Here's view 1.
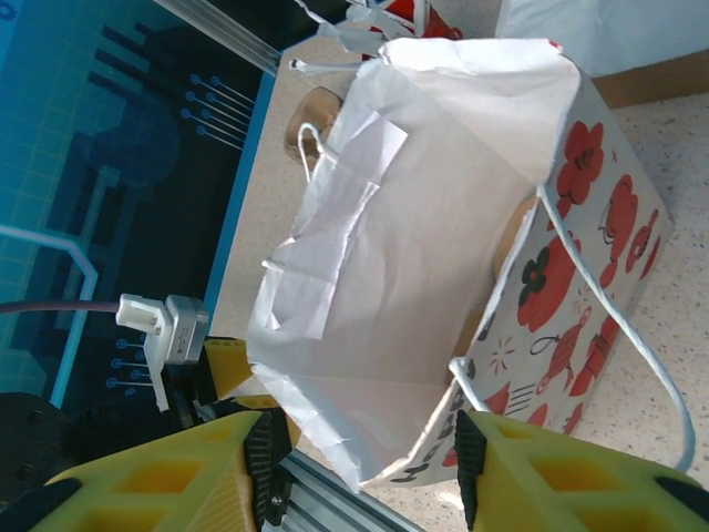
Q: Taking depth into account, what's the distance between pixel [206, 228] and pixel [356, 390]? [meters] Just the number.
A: 0.698
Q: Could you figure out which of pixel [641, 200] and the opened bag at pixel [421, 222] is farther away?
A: opened bag at pixel [421, 222]
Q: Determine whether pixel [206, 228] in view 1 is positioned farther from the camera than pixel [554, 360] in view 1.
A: Yes
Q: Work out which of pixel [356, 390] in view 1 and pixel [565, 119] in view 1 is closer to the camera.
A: pixel [565, 119] in view 1
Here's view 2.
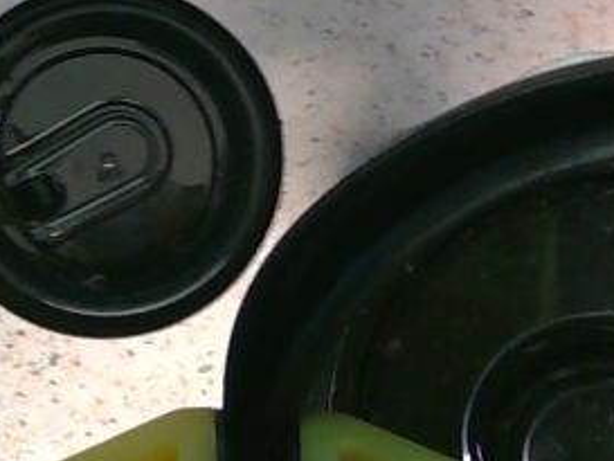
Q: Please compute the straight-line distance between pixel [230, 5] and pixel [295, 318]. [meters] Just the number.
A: 0.215
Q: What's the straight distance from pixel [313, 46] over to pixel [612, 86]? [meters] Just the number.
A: 0.218
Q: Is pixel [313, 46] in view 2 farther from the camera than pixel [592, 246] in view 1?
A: Yes
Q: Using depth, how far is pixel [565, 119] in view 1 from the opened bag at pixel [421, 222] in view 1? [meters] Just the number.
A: 0.174
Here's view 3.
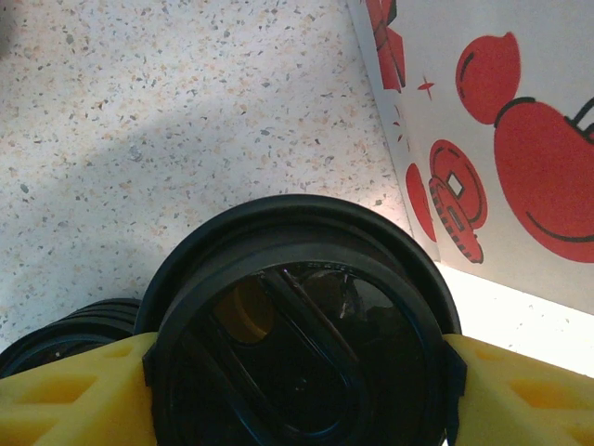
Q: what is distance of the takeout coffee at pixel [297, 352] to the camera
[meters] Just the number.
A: 0.084
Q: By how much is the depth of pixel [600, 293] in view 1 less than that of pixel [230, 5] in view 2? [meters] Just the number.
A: 0.109
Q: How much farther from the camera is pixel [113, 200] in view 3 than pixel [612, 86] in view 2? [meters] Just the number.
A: 0.120
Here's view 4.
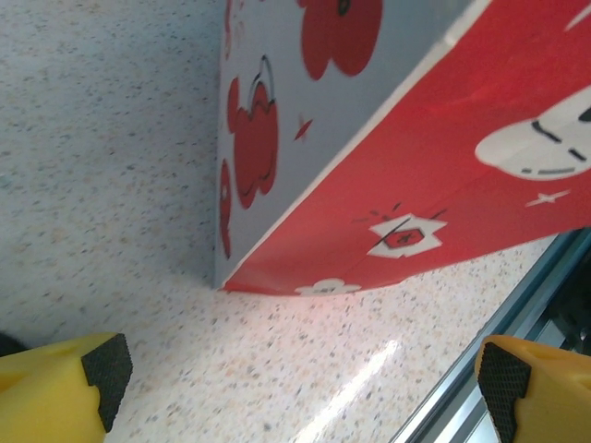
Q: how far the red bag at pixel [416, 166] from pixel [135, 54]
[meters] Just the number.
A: 0.269
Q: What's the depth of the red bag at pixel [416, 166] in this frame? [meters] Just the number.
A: 0.088
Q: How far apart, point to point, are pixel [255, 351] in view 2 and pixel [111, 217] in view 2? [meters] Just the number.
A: 0.158
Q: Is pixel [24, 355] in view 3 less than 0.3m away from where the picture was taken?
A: Yes
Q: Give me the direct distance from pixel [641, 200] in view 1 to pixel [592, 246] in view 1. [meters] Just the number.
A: 0.068
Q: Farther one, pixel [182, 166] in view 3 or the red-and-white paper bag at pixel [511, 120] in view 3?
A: pixel [182, 166] in view 3
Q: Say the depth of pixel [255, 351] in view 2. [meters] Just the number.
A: 0.085
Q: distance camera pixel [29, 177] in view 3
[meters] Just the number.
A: 0.197
